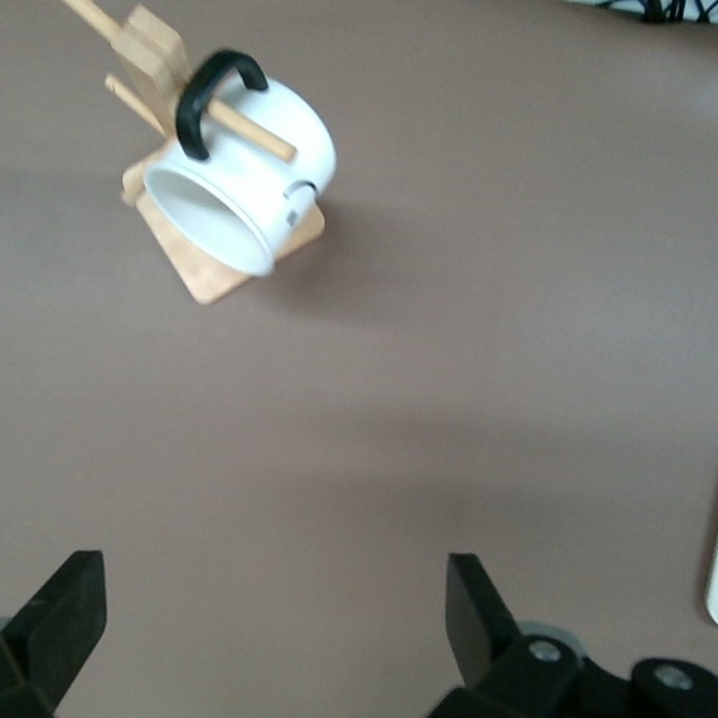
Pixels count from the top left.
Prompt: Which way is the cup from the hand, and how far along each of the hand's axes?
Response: Left: 3.2 cm, up: 13.9 cm and forward: 17.0 cm.

